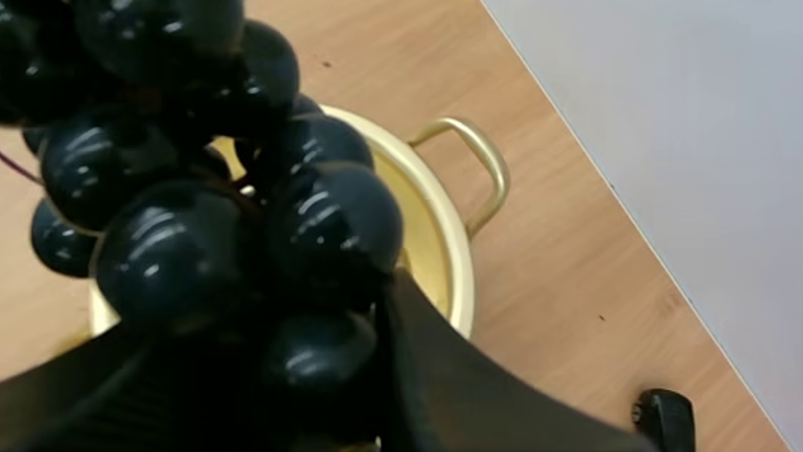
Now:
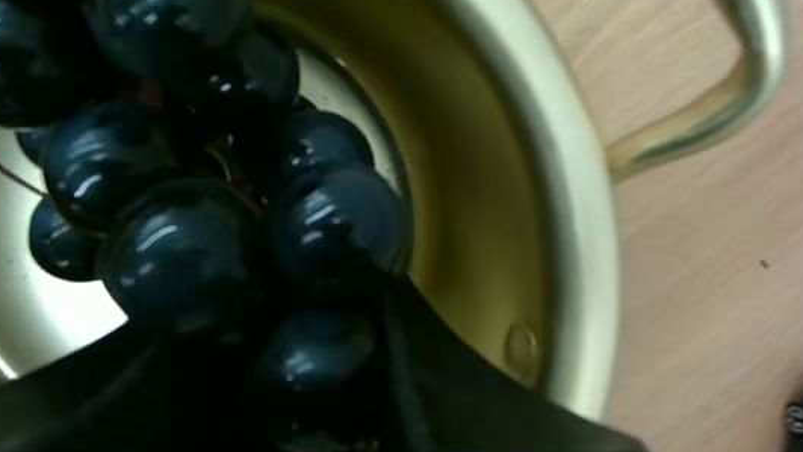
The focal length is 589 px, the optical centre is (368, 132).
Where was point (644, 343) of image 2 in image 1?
[536, 363]
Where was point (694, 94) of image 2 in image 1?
[547, 222]
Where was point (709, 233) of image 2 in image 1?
[566, 299]
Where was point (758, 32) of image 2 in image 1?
[496, 170]
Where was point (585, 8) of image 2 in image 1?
[483, 180]
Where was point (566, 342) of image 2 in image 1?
[452, 292]
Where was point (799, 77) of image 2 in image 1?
[604, 214]
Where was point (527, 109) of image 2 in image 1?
[431, 203]
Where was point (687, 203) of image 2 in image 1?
[550, 281]
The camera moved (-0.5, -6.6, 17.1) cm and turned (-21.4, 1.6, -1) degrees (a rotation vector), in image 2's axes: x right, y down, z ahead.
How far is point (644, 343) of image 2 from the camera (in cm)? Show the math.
Match in image 1: (536, 363)
Lens distortion: small
Corrected for the turn = (536, 363) rotated by (21.4, -1.6, 1) degrees = (505, 134)
Shift in y = 134 − 343 = -209 px
Pixels from centre = 134 − 132 = 2 px
Depth = (focal length × move down − pixels from centre × move ahead) / shift = (589 × (-6.6) − 2 × 17.1) / (-209) = (-3887.4 − 34.2) / (-209) = -3921.6 / (-209) = 18.8 cm
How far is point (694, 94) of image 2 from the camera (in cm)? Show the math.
Match in image 1: (547, 222)
Lens distortion: small
Corrected for the turn = (547, 222) rotated by (21.4, -1.6, 1) degrees = (531, 2)
Shift in x = 531 − 694 = -163 px
Pixels from centre = 531 − 368 = 163 px
Depth = (focal length × move right − pixels from centre × move ahead) / shift = (589 × (-0.5) − 163 × 17.1) / (-163) = (-294.5 − 2787.3) / (-163) = -3081.8 / (-163) = 18.9 cm
